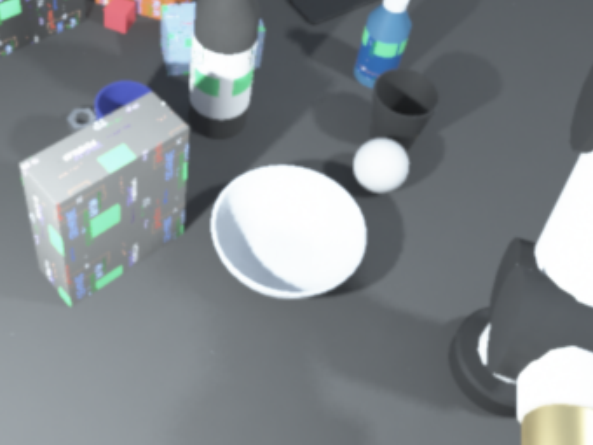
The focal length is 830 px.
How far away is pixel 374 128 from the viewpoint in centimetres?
106.7

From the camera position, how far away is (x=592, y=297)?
0.638 metres

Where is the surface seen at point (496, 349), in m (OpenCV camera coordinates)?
(0.155, 0.098, 0.667)

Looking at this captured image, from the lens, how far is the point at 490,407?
88.7 centimetres

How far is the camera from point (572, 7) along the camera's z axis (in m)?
1.310

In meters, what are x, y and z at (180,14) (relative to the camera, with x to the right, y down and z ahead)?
(-0.154, -0.276, 1.079)

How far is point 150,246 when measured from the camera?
935mm

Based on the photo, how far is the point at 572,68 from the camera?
4.026 ft

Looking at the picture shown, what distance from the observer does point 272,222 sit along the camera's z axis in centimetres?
99.1

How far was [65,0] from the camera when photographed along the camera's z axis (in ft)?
3.583

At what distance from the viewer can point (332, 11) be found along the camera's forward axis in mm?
1217
